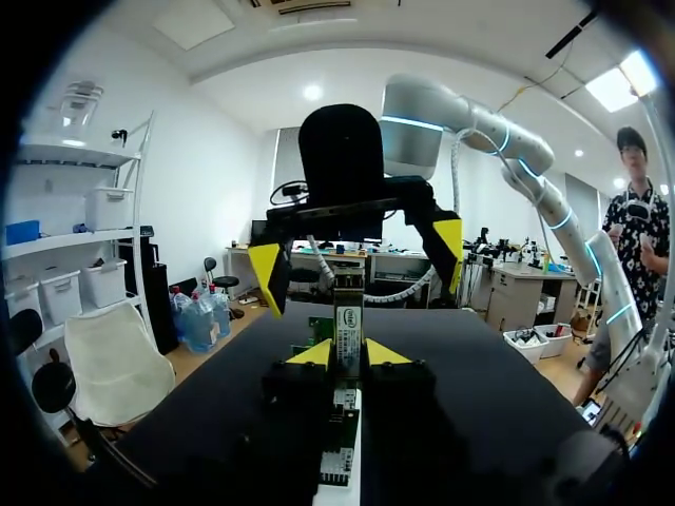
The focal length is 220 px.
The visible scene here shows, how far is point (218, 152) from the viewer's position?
218.9 cm

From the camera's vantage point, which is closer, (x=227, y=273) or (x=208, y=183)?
(x=208, y=183)

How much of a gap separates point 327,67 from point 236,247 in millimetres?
2382

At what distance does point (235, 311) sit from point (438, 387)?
245.7 cm

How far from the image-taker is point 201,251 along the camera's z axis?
215.3 centimetres

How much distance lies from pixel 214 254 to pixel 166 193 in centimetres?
103.3

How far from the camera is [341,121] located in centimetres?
15.7

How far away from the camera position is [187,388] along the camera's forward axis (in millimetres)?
248

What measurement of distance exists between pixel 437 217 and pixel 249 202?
133.53 inches

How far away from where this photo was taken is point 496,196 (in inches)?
103.96

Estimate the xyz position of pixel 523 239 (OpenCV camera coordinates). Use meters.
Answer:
(2.658, -0.273, 2.574)

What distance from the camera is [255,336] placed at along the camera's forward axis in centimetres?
47.7

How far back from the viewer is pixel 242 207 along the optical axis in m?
2.888

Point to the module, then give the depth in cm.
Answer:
(348,326), 10.5 cm

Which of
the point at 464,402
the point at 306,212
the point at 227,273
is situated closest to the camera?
the point at 306,212

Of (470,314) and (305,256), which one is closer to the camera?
(470,314)

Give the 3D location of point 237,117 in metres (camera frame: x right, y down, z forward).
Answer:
(-1.524, -1.949, 2.351)

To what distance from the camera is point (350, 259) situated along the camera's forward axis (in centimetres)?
240.8
